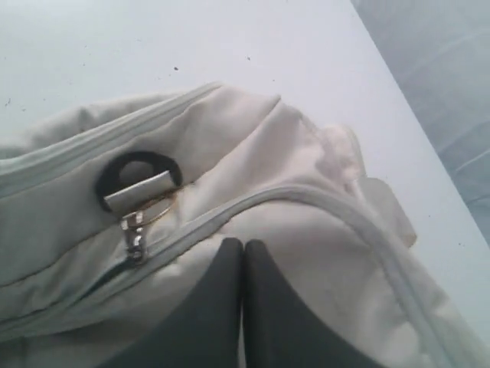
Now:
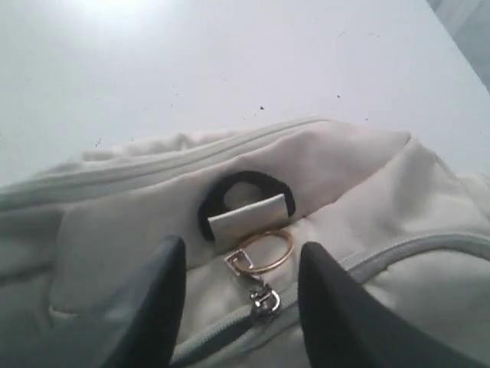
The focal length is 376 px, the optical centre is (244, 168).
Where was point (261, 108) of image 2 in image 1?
[175, 68]
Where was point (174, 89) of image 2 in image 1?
[88, 50]
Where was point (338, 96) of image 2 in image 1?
[249, 58]
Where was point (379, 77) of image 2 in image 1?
[285, 43]
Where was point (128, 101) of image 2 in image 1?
[39, 61]
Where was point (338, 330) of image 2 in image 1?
on the gripper
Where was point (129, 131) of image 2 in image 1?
[41, 91]
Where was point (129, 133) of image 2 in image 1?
[41, 92]
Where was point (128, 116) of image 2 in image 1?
[39, 76]
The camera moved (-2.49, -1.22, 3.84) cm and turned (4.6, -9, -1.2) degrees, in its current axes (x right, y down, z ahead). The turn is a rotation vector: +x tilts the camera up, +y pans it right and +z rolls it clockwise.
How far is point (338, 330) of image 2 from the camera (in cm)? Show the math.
Same point in image 1: it moves with the camera, so can't triangulate
Depth ≈ 7.9 cm
